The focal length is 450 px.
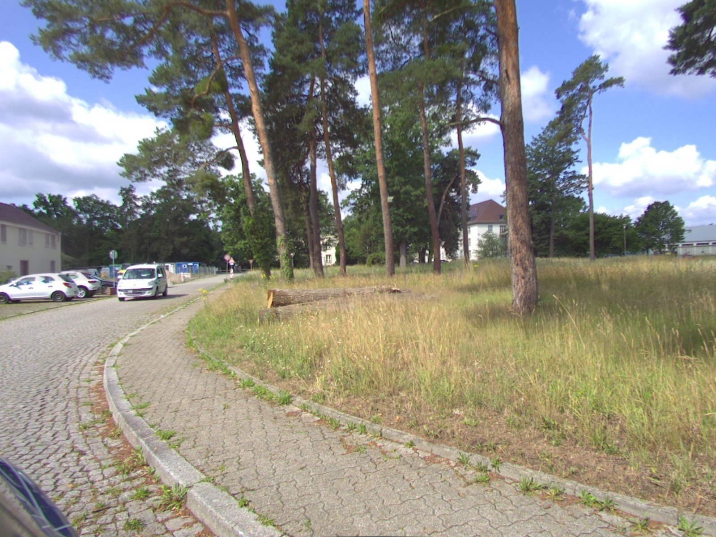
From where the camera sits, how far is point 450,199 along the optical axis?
7093 cm

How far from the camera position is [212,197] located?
105ft

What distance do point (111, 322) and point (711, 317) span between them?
14.9 meters

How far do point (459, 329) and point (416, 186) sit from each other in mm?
58953

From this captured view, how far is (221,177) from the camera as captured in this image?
1207 inches

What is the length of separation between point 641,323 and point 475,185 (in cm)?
6722

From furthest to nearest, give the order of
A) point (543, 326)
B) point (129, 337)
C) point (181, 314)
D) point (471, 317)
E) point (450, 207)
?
point (450, 207) → point (181, 314) → point (129, 337) → point (471, 317) → point (543, 326)

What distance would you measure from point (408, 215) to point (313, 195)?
1224 inches

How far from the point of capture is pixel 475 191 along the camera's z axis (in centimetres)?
6989

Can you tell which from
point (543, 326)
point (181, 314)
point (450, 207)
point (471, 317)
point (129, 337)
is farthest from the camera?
point (450, 207)

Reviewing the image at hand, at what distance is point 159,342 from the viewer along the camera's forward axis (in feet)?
30.3

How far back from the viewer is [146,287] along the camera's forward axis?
76.5 feet

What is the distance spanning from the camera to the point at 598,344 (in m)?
5.01

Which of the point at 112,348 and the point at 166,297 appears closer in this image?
the point at 112,348

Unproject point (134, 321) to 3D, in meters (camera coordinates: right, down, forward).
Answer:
(-6.96, 1.62, 14.33)

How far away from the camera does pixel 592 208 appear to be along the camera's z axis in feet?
155

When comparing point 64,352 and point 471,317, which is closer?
point 471,317

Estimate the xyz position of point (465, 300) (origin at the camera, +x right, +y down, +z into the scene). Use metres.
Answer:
(2.32, 0.66, 9.52)

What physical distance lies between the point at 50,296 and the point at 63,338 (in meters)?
16.8

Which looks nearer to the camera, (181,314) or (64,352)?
(64,352)

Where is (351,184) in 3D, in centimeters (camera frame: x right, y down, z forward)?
(-51, -636, 3486)

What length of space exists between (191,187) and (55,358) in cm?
2417

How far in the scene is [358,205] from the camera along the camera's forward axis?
248 feet
